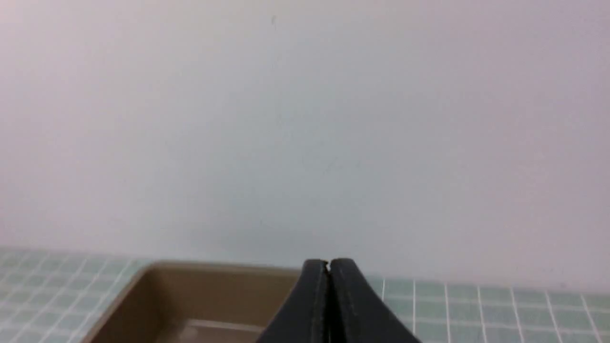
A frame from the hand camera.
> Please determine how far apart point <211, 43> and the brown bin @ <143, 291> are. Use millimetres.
Best guess: 375 millimetres.
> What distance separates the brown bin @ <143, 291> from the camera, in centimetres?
The brown bin @ <143, 291> sits about 64.8 centimetres away.
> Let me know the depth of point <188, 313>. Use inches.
Around 26.8 inches.
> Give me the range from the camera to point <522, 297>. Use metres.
0.663 metres.
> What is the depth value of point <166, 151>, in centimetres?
I'd say 69.0 centimetres.
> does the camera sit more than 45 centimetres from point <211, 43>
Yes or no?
yes
